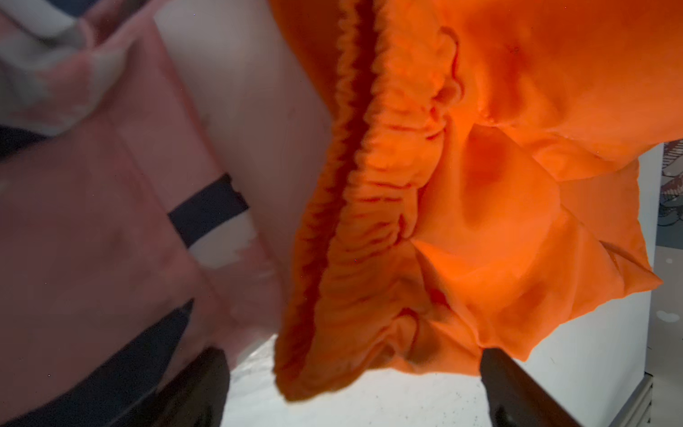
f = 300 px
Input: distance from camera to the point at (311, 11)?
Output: It's roughly 95mm from the lens.
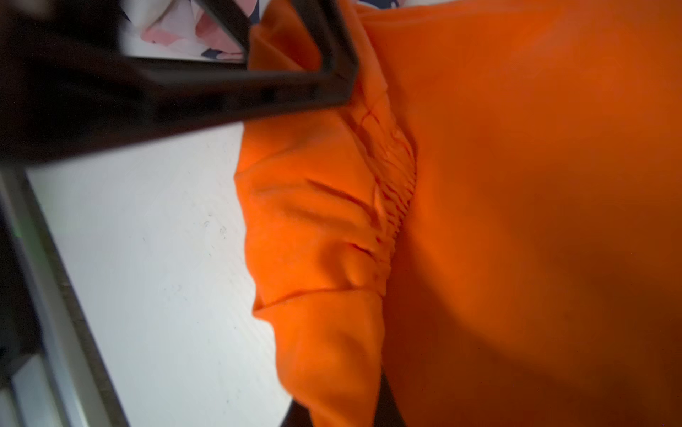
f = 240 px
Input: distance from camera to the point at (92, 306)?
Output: It's roughly 164mm from the lens.
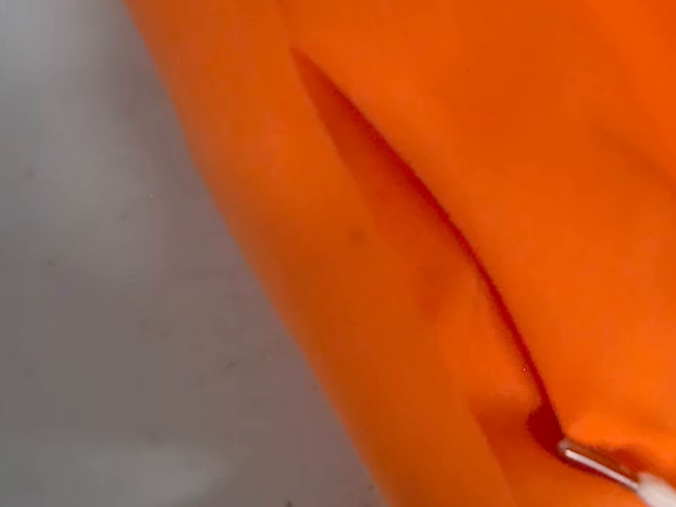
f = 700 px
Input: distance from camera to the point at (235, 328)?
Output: It's roughly 116mm from the lens.
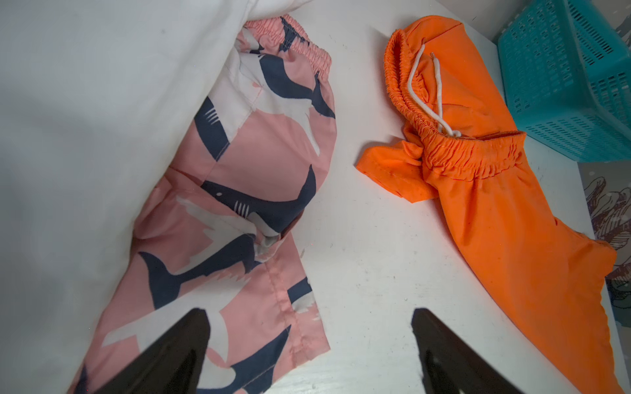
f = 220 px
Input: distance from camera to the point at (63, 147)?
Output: It's roughly 107mm from the lens.
